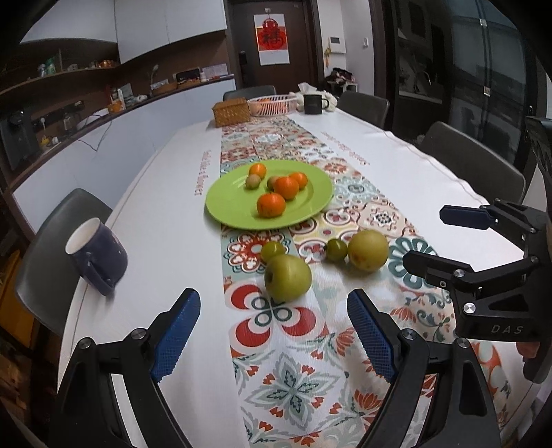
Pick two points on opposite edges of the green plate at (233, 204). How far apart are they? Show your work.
True span: about 21.2 cm
Edges: (206, 201), (333, 188)
Apparent span = sqrt((333 - 206)^2 + (201 - 188)^2) = 128 px
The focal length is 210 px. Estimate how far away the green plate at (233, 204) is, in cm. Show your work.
Depth = focal length * true span / apparent span = 210 * 21.2 / 128 = 34.8 cm
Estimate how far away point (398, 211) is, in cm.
30.7
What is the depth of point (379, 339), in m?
0.072
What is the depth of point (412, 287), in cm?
20.5
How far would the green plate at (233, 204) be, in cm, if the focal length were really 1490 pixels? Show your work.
Depth = focal length * true span / apparent span = 1490 * 21.2 / 128 = 246.8 cm
